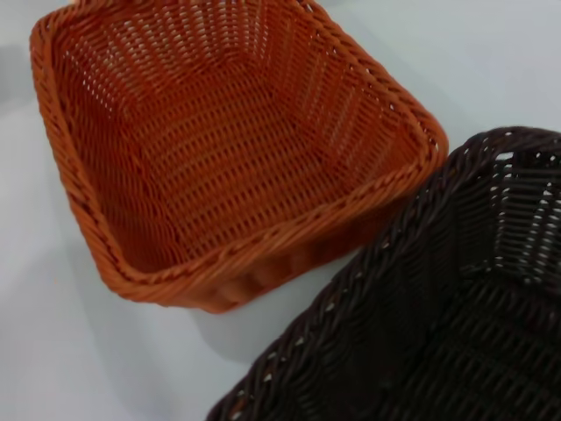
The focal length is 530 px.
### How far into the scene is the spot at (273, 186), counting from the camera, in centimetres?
39.2 cm

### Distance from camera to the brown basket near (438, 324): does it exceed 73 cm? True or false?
false

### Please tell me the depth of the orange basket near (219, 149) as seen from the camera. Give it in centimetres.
41.9 cm

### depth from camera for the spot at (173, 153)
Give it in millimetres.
423 mm

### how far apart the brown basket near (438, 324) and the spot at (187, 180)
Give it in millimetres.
211 mm

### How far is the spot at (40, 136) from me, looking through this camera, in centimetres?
47.4 cm

